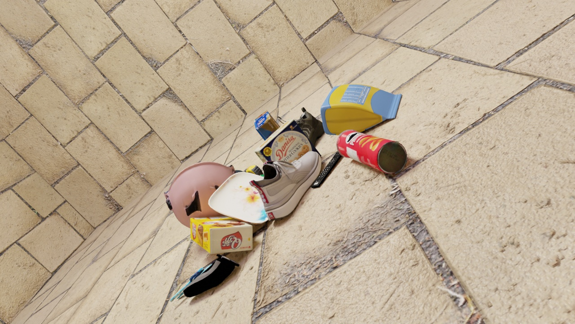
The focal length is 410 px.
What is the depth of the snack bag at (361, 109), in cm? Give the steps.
Edge pixels: (320, 111), (400, 101)
True size across the view ≈ 23.2 cm
Apparent size = sqrt((400 - 320)^2 + (111 - 101)^2) = 81 px
Distance = focal length * true size / apparent size = 410 * 23.2 / 81 = 117.4 cm
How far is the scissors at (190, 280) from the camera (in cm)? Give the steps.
Edge pixels: (207, 265), (171, 301)
True size across the view ≈ 12.7 cm
Apparent size = sqrt((207 - 171)^2 + (301 - 265)^2) = 51 px
Distance = focal length * true size / apparent size = 410 * 12.7 / 51 = 102.1 cm
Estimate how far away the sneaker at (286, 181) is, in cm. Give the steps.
Edge pixels: (260, 196), (322, 163)
True size across the view ≈ 18.6 cm
Apparent size = sqrt((322 - 260)^2 + (196 - 163)^2) = 70 px
Distance = focal length * true size / apparent size = 410 * 18.6 / 70 = 108.9 cm
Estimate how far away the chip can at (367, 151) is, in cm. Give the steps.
Edge pixels: (336, 143), (406, 161)
True size across the view ≈ 16.5 cm
Apparent size = sqrt((406 - 336)^2 + (161 - 143)^2) = 72 px
Distance = focal length * true size / apparent size = 410 * 16.5 / 72 = 94.0 cm
